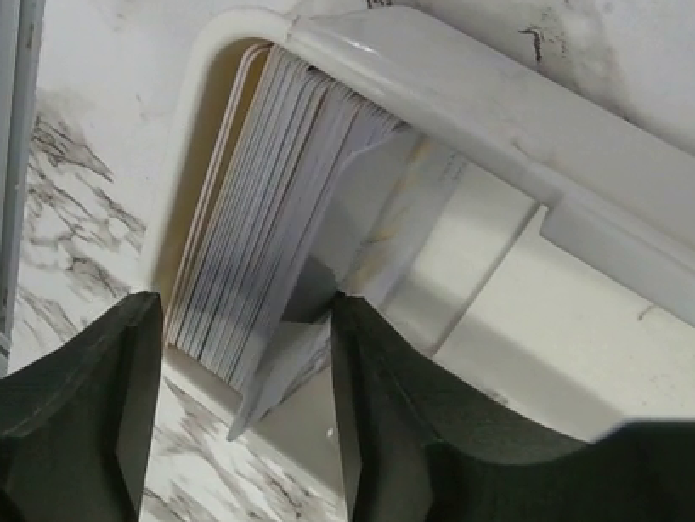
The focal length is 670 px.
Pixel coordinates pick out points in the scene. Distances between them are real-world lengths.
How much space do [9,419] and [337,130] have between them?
70mm

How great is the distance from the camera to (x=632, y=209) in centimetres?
10.6

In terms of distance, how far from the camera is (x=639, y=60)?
0.474 ft

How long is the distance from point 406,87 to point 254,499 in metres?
0.224

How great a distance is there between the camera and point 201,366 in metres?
0.149

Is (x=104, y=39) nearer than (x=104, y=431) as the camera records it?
No

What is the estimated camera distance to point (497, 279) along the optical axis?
0.181m

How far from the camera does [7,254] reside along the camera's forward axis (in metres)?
0.317

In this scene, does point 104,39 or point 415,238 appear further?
point 104,39

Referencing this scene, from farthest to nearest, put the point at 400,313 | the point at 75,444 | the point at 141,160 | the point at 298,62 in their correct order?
1. the point at 141,160
2. the point at 400,313
3. the point at 298,62
4. the point at 75,444

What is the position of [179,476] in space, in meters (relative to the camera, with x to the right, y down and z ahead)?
(-0.078, 0.099, 0.304)

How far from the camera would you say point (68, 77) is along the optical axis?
21.9cm

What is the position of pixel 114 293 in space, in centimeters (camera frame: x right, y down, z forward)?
(-9.5, 1.3, 26.3)

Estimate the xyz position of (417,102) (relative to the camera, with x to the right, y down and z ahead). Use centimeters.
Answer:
(1.1, -2.5, 10.8)

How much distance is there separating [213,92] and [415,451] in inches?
3.24

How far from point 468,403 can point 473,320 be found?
103 millimetres

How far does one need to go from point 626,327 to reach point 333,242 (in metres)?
0.082

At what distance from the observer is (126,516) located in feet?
0.382

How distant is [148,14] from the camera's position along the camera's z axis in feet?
0.631

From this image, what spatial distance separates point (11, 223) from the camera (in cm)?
30.3

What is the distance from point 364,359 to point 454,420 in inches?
1.21

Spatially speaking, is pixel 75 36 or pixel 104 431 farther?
pixel 75 36

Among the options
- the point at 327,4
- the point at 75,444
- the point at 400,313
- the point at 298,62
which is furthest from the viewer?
the point at 400,313
